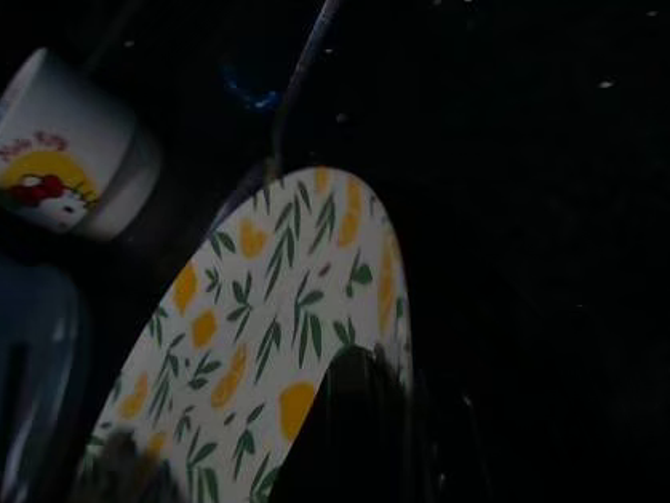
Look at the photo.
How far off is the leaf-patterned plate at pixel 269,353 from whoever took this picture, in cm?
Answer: 17.7
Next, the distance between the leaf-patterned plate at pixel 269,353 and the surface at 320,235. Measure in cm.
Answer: 3.7
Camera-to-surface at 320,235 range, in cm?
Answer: 16.4
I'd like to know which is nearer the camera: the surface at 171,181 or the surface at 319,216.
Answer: surface at 319,216
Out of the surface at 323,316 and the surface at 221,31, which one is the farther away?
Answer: surface at 221,31
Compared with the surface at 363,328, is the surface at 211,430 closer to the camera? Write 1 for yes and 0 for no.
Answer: 0
